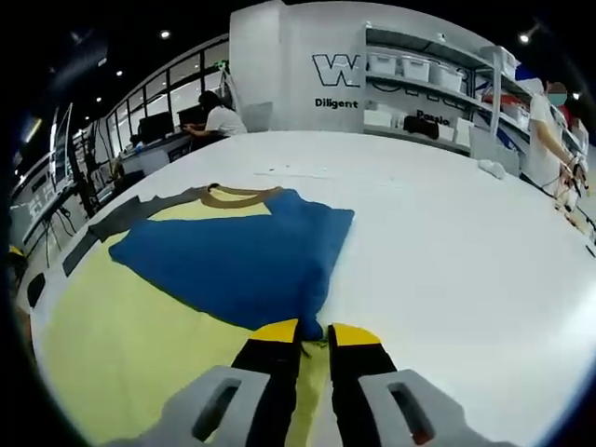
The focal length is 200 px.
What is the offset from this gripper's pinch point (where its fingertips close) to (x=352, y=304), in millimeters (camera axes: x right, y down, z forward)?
(20, -3, 6)

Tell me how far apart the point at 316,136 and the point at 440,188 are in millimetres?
535

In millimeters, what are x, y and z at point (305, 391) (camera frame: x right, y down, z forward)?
(-2, 88, 83)

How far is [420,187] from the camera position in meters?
0.31

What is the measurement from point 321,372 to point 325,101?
2571 mm

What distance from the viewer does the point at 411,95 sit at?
5.608 ft

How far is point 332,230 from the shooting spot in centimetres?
18.9

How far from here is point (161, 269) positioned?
0.14 metres

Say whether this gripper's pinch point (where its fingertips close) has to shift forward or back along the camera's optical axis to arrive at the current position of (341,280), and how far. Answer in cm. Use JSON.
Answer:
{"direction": "forward", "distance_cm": 2.5}

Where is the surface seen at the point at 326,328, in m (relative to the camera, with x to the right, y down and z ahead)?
(0.011, 0.062, 0.118)

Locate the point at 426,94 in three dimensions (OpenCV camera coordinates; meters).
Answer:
(1.448, -1.711, 1.634)

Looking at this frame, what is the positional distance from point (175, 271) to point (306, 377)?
135 millimetres

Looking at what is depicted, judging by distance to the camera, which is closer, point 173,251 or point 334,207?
point 173,251

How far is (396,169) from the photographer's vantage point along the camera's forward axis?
385 millimetres

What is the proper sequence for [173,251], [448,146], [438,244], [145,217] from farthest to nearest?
[448,146]
[145,217]
[438,244]
[173,251]

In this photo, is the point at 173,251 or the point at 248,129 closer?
the point at 173,251

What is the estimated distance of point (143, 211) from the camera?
0.25 meters

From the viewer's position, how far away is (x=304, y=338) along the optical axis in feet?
0.36

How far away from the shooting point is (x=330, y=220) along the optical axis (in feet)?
0.66

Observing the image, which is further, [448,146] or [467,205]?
[448,146]

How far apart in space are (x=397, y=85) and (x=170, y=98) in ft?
12.98

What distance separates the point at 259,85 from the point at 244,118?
1.553ft

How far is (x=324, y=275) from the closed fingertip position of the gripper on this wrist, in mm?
28

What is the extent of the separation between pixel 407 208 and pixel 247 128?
211.6 centimetres

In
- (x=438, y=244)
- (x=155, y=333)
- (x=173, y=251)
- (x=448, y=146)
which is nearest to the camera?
(x=155, y=333)

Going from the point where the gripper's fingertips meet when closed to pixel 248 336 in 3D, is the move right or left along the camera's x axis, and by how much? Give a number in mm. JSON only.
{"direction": "left", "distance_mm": 51}

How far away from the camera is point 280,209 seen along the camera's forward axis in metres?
0.22
